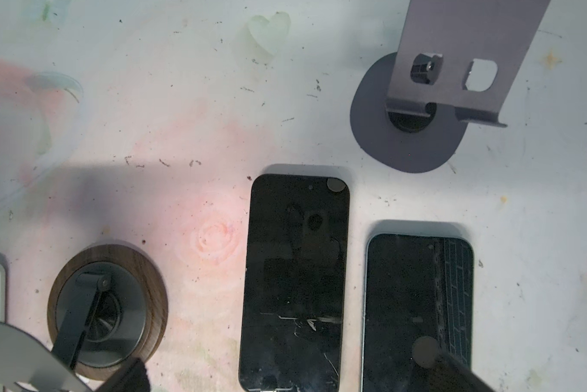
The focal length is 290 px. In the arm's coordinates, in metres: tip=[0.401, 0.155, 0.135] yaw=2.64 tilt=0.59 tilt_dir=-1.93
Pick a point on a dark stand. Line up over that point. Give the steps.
Dark stand: pixel (445, 22)
Going straight down, the gripper lands at: (298, 297)
Gap right in the picture ≈ 0.075 m
Gap up in the picture ≈ 0.134 m
Picture right, in the arm's axes = (cos(yaw), sin(yaw)) = (cos(2.64), sin(2.64)) = (-0.877, 0.481)
Picture up, in the arm's axes = (-sin(yaw), cos(yaw)) = (-0.481, -0.877)
Move = gap right * picture right + gap up * picture up = 0.075 * (-0.877, 0.481) + 0.134 * (-0.481, -0.877) = (-0.130, -0.081) m
Target = tip + move = (0.401, 0.155) + (-0.130, -0.081) = (0.271, 0.074) m
Distance to move = sqrt((-0.130)^2 + (-0.081)^2) = 0.153 m
Already lined up (within 0.02 m)? 0.153 >= 0.02, so no
